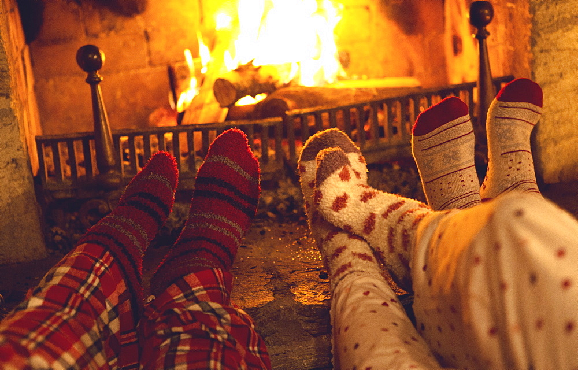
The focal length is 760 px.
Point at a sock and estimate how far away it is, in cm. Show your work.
Position in the image: (215, 211)
Edges: (156, 295), (245, 136)
Apparent span = sqrt((245 - 156)^2 + (295 - 136)^2) = 182 px
Physical span ≈ 24.8 cm
Distance from the camera = focal length * physical span / apparent span = 760 * 24.8 / 182 = 103.6 cm
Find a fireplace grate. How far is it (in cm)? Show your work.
Position in the image: (261, 134)
Edges: (39, 169), (511, 79)
Apparent span = sqrt((511 - 39)^2 + (169 - 79)^2) = 481 px
Physical span ≈ 86.9 cm
Distance from the camera = focal length * physical span / apparent span = 760 * 86.9 / 481 = 137.3 cm
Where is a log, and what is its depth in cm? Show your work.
Position in the image: (333, 95)
Edges: (255, 106), (418, 82)
Apparent span = sqrt((418 - 255)^2 + (106 - 82)^2) = 165 px
Physical span ≈ 33.1 cm
Distance from the camera = focal length * physical span / apparent span = 760 * 33.1 / 165 = 152.5 cm
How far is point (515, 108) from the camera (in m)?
1.159
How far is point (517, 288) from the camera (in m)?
0.670
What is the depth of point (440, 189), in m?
1.083
